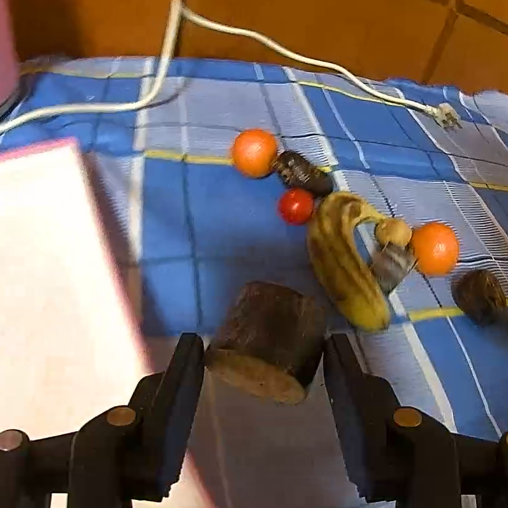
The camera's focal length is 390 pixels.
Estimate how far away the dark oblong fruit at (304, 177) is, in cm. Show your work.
Real size ~ 4.8 cm
Endpoints: (276, 158), (328, 194)
Size in the image = sqrt((328 - 276)**2 + (194 - 158)**2) = 63 px
Depth = focal length * real size / size in the image = 390 * 4.8 / 63 = 29.7 cm
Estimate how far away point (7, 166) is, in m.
0.227
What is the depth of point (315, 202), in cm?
28.8
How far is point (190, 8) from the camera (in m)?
0.415
